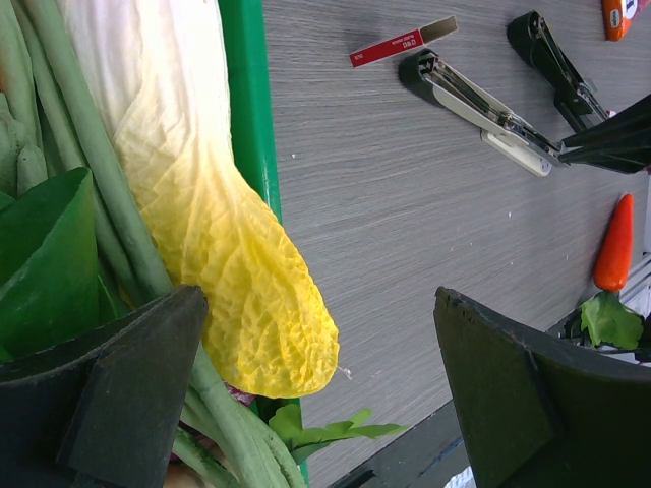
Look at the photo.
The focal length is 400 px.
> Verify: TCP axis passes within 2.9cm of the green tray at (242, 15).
no
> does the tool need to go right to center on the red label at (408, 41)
yes
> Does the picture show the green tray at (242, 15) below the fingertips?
No.
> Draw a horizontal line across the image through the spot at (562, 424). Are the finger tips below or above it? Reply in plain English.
In the image, the finger tips are above the spot at (562, 424).
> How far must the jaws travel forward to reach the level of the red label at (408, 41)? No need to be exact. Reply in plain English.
Projected onto the approach axis, the distance from the fingertips to the red label at (408, 41) comes to 19cm.
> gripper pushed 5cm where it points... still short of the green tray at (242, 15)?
yes
